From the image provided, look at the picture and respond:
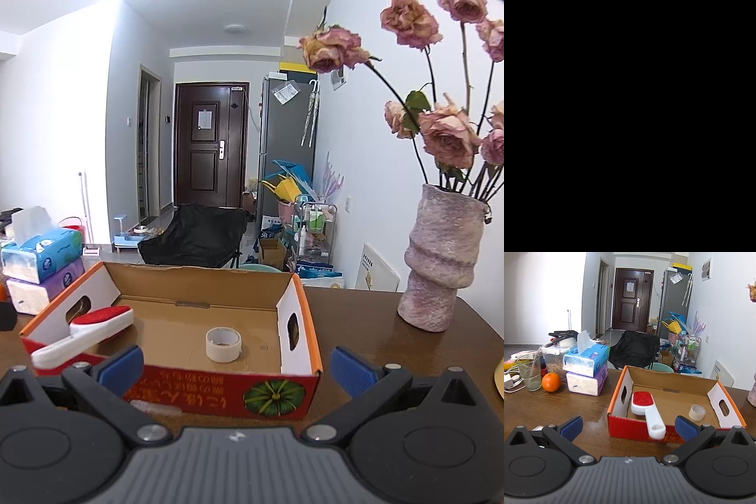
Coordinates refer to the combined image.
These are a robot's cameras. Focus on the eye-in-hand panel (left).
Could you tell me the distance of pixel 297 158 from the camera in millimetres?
2824

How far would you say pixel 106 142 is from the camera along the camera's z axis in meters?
2.311

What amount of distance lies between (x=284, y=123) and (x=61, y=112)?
2246mm

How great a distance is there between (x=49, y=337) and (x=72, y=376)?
293 millimetres

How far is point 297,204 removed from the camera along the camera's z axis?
2119 mm

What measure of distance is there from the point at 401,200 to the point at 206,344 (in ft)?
3.417

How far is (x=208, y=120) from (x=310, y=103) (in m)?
2.140

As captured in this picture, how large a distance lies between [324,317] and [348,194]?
1452 millimetres

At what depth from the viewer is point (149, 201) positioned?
3.764m

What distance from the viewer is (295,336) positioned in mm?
340

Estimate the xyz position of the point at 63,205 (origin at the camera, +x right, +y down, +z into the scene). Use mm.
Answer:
(-1902, -523, 2464)

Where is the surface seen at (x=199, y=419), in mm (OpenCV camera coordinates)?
(-53, 169, 254)

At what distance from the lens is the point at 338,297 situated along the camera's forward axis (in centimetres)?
53.3

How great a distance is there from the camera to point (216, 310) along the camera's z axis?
17.95 inches

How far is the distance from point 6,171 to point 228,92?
3.341m

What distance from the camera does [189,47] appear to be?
11.708 ft

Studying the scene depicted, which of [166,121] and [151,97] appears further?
[166,121]

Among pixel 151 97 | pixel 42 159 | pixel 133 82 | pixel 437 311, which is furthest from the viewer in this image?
pixel 151 97

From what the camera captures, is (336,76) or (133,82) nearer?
(336,76)

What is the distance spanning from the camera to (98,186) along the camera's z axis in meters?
2.430

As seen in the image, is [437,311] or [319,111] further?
[319,111]

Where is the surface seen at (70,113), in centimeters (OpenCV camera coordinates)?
(-171.6, -139.7, 216.0)

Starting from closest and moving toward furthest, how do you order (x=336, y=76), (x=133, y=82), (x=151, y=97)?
1. (x=336, y=76)
2. (x=133, y=82)
3. (x=151, y=97)
